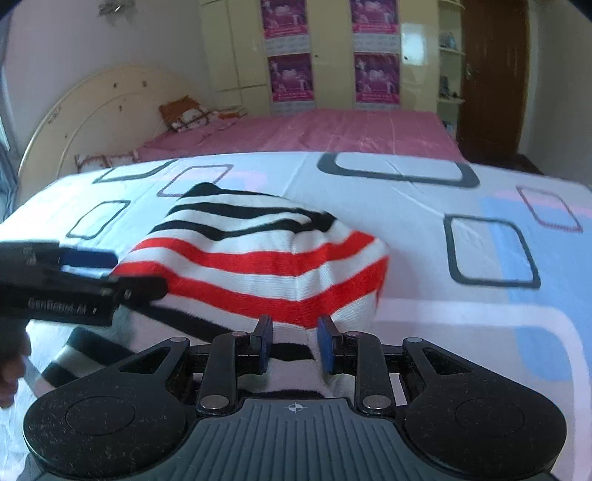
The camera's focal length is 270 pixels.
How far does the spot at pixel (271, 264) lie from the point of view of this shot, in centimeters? The spot at pixel (271, 264) sits about 19.5 cm away.
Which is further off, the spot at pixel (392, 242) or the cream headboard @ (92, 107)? The cream headboard @ (92, 107) is the farther one.
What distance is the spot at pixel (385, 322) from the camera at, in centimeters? The camera is 19.5 cm from the spot at pixel (385, 322).
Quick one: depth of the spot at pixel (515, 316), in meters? 0.172 m.
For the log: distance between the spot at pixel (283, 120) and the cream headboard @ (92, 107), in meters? About 1.233 m, straight-line.
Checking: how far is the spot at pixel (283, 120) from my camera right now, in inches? 66.4 in or so.
